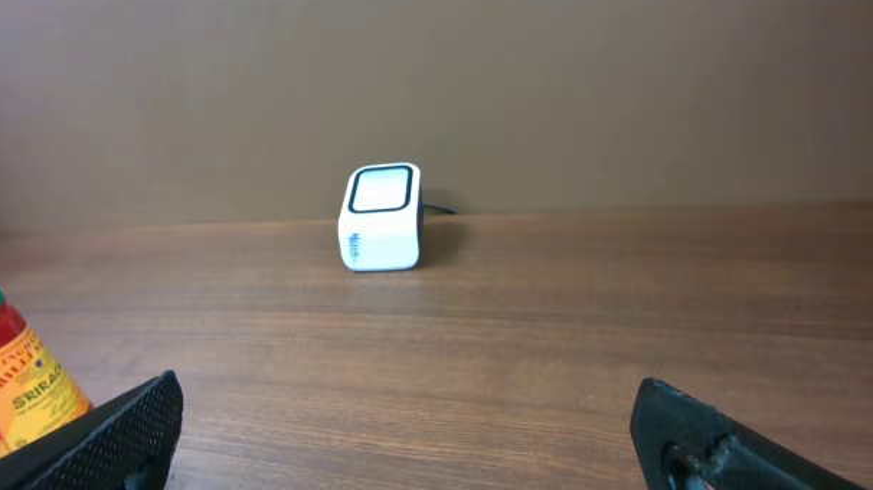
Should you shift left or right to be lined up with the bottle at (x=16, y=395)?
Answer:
Left.
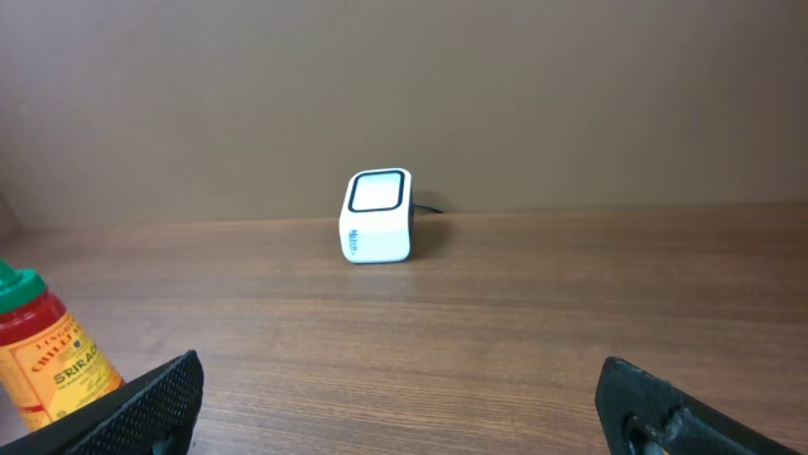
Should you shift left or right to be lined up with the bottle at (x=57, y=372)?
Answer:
Left.
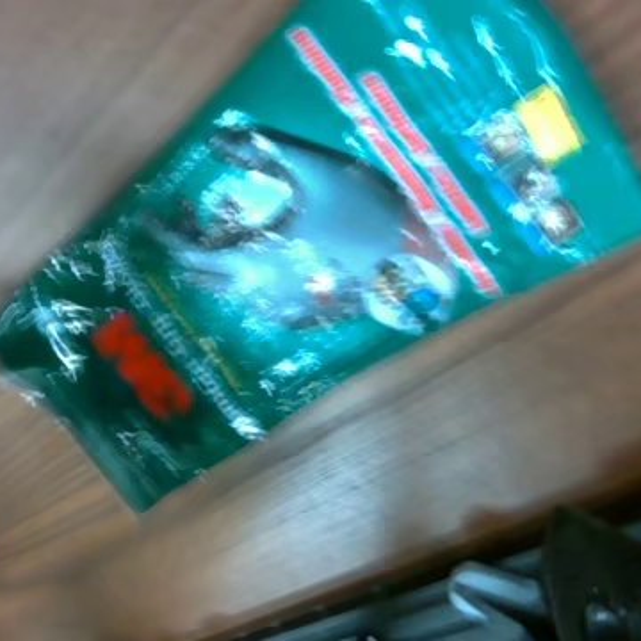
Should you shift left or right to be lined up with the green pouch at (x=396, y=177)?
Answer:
Right.
